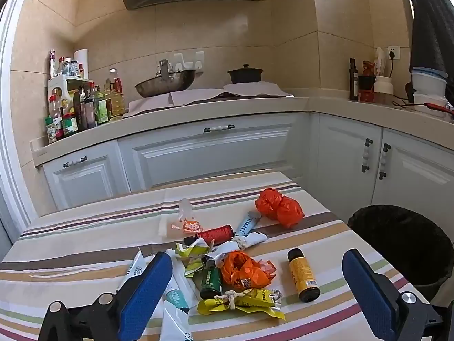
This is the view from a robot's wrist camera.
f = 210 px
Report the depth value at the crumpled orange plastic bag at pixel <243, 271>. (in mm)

212

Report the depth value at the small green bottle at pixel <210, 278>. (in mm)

214

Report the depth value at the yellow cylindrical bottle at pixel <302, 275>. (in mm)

214

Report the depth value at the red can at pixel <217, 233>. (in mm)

289

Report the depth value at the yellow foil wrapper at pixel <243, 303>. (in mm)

196

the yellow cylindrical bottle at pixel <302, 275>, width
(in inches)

0.9

